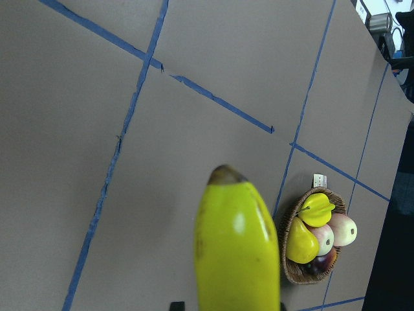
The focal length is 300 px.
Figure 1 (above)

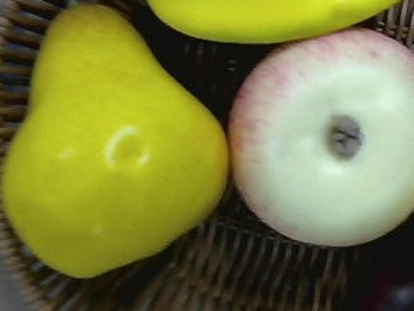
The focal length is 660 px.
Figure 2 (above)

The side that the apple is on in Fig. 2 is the right.
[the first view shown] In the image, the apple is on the right.
